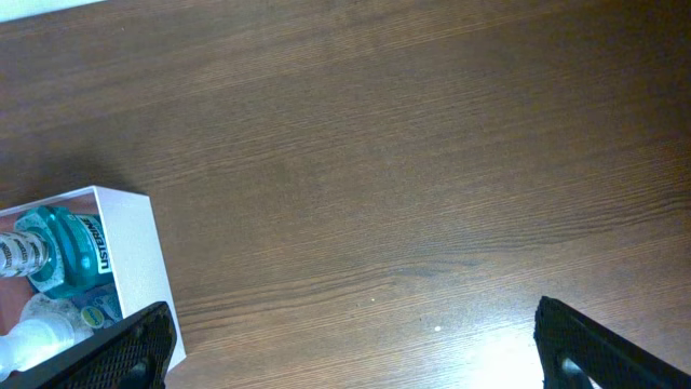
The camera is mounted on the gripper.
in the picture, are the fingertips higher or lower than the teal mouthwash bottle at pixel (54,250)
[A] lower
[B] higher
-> A
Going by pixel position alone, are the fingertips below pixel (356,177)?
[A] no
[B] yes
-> B
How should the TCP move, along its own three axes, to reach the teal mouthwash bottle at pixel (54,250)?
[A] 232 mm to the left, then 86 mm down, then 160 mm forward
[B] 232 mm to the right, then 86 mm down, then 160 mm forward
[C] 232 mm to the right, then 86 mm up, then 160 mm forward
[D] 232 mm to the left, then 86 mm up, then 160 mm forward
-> A
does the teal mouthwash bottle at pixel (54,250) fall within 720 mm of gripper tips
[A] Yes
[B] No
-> A
